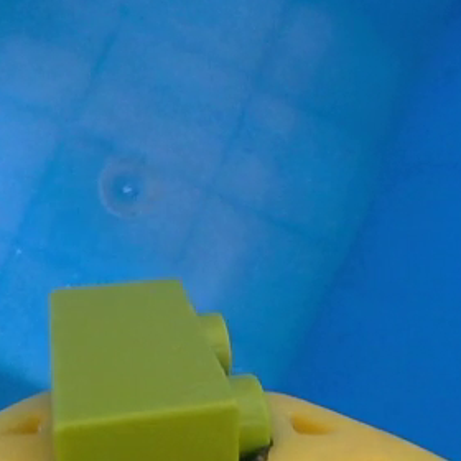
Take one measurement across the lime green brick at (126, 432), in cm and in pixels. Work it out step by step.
True span ≈ 1.8 cm
Edges: (54, 434), (241, 430)
Span in pixels = sqrt((241 - 54)^2 + (434 - 430)^2) = 187 px
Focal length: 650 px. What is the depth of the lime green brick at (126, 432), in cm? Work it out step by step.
Distance = focal length * true span / span in pixels = 650 * 1.8 / 187 = 6.3 cm
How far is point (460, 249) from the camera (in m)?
0.136
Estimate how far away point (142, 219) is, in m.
0.175
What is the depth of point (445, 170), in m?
0.153
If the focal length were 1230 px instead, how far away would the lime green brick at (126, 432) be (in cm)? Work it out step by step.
Distance = focal length * true span / span in pixels = 1230 * 1.8 / 187 = 11.8 cm
